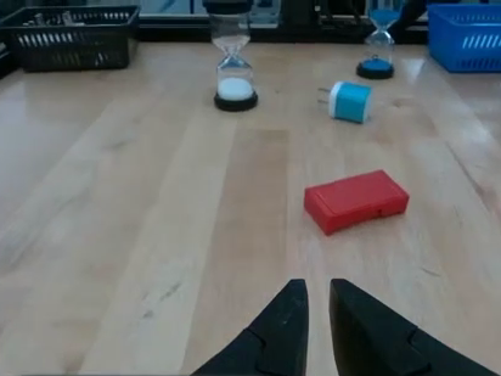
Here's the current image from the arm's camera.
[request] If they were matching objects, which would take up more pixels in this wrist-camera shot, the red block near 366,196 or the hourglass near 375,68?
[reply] the red block
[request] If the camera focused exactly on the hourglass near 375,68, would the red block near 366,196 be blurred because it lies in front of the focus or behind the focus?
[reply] in front of the focus
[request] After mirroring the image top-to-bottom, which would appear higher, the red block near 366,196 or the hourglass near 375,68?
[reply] the red block
